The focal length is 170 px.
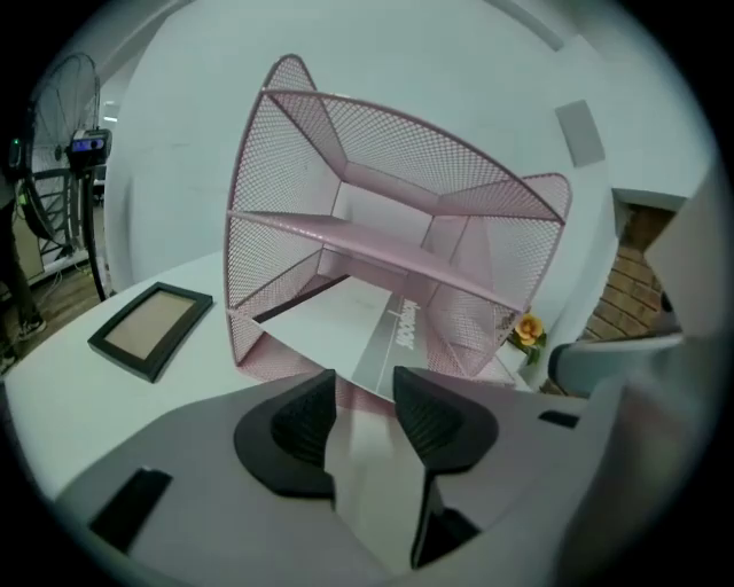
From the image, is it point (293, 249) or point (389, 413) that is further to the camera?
point (293, 249)

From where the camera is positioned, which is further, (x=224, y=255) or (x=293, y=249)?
(x=293, y=249)

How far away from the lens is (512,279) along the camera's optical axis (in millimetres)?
124

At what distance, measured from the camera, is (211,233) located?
441mm

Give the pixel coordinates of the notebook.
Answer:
[343,321]

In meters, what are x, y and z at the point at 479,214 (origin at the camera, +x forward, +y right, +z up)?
(0.188, 0.147, 0.096)

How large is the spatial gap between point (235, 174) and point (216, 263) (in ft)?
1.120

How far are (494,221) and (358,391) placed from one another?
0.241 meters

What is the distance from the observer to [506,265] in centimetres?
13.5

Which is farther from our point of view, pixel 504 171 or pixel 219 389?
pixel 219 389

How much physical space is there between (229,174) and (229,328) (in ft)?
1.738

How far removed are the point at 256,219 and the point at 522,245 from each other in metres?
0.206

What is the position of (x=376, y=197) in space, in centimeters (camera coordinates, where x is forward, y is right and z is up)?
(36.3, 2.6, 20.8)

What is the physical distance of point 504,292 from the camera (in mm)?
130

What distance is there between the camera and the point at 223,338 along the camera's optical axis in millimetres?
174

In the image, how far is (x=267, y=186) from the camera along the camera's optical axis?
0.117m

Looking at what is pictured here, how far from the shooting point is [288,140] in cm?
11.1

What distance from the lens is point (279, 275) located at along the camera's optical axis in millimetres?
198
